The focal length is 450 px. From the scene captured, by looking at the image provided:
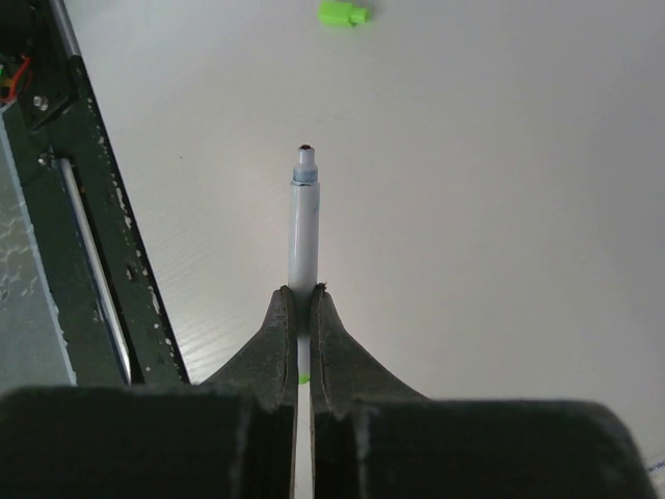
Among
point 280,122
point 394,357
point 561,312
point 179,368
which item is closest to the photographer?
point 561,312

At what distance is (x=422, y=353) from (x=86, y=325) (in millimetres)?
300

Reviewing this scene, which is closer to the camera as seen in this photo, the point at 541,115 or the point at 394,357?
the point at 541,115

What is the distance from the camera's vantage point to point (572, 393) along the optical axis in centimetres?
25.7

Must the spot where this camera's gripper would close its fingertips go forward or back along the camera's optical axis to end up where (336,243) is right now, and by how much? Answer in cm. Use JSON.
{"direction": "forward", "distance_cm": 16.2}

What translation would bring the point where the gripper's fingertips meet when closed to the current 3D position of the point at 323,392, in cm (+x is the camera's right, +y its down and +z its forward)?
(0.8, 0.6, -7.8)

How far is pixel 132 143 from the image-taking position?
38.3cm

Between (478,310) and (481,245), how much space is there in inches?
1.54

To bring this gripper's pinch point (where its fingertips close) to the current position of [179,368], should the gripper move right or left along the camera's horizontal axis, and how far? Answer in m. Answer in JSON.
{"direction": "left", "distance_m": 0.116}

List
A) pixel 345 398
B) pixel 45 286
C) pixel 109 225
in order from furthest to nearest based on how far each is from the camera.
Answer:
pixel 45 286, pixel 109 225, pixel 345 398

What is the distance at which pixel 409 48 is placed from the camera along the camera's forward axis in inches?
11.58

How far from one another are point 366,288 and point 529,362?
0.351ft

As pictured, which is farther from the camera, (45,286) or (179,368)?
(45,286)

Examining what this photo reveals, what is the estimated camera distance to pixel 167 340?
0.36 metres

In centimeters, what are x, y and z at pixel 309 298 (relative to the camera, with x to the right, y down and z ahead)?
(-0.7, 1.4, 13.1)

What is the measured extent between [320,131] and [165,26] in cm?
17.9

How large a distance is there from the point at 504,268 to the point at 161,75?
0.31 metres

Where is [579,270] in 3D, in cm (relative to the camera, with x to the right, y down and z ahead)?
(13.8, 1.2, 25.6)

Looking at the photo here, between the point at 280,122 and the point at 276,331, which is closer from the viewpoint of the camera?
the point at 276,331

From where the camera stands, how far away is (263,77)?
0.34 m

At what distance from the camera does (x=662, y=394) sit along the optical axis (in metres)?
0.24

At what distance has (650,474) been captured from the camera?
241 mm

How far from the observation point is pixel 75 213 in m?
0.41

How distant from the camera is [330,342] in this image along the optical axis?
0.10 meters

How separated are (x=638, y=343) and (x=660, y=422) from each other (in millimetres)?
42

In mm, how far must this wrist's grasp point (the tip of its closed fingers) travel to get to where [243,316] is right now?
200

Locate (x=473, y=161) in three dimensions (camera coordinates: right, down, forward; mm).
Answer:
(86, -54, 278)
